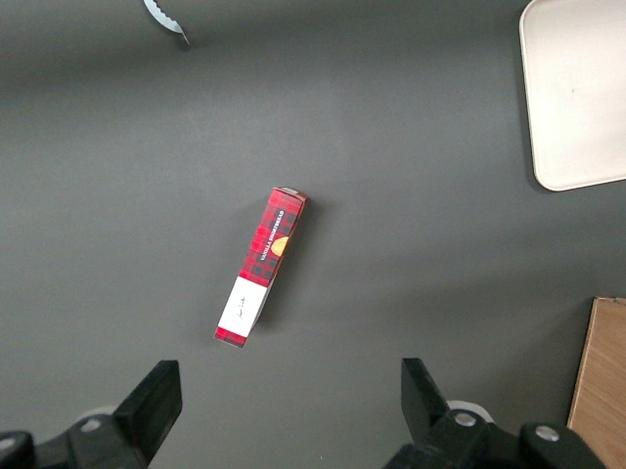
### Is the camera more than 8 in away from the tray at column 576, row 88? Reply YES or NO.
YES.

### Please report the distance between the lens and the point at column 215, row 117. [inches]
21.0 in.

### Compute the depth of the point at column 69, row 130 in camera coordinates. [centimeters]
54.0 cm.

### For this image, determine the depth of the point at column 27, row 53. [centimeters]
52.3 cm.

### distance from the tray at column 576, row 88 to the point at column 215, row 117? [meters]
0.500 m.

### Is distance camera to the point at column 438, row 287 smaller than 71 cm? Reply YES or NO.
YES.

